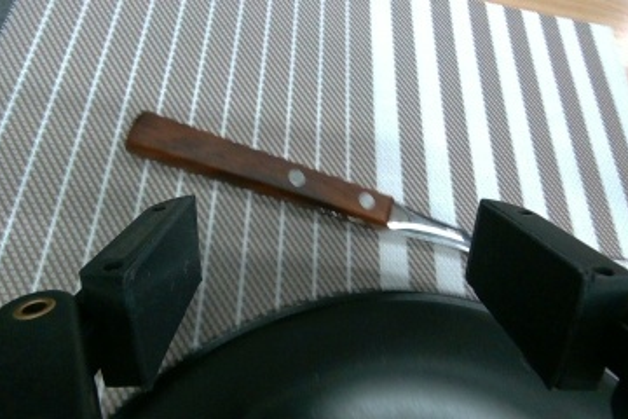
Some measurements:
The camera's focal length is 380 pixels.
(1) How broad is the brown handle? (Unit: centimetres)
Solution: Maybe 1.3 cm.
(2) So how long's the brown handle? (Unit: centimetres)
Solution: Looks like 9.7 cm.
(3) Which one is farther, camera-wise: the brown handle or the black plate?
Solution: The brown handle is the more distant one.
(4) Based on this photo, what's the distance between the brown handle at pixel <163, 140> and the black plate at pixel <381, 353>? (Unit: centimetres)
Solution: roughly 10.1 cm
